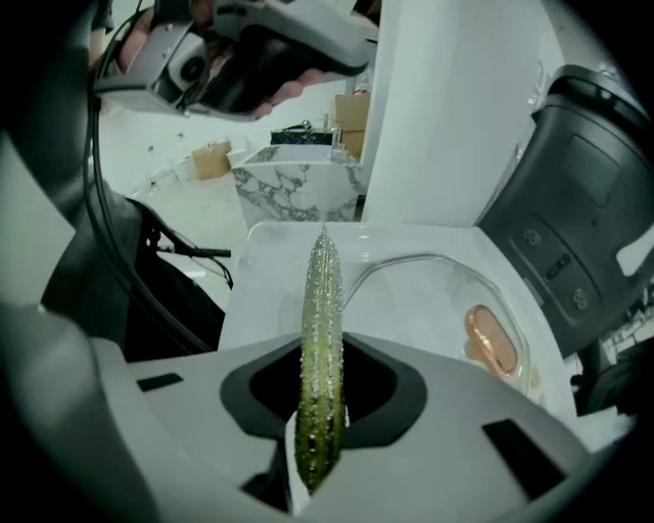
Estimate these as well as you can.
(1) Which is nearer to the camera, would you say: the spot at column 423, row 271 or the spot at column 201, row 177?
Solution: The spot at column 423, row 271
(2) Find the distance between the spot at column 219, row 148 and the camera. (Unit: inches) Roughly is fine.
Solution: 97 inches
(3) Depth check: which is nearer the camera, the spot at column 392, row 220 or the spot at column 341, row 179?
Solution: The spot at column 392, row 220
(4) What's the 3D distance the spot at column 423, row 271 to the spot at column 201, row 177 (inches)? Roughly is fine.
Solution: 167 inches
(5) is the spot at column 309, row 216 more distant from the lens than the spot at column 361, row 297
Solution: Yes
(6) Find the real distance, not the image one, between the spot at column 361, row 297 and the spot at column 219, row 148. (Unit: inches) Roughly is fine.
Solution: 159 inches
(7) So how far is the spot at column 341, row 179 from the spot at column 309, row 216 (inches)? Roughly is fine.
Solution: 8 inches
